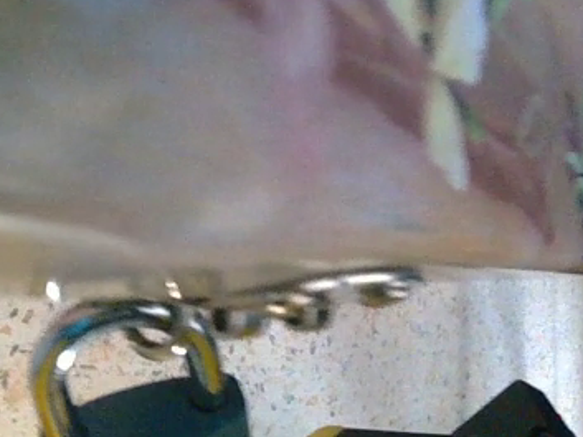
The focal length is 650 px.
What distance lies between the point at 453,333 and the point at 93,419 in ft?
0.832

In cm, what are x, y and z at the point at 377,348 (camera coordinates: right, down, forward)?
(3.2, 4.9, 24.5)

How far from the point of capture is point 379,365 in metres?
0.247

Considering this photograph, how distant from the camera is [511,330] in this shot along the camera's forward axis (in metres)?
0.380

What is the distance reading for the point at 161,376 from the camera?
15.2 cm

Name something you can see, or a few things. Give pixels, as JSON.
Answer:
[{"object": "short chain", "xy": [326, 296]}]

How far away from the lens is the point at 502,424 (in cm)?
15.1

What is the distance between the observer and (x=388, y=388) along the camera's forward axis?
0.253m

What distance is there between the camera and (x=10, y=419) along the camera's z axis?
0.119 meters

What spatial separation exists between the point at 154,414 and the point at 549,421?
0.337 ft

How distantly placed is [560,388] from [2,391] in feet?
1.475

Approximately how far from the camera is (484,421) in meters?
0.156

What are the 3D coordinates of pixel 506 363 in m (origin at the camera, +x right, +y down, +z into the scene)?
(0.120, 0.082, 0.372)

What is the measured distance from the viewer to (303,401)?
0.204 meters
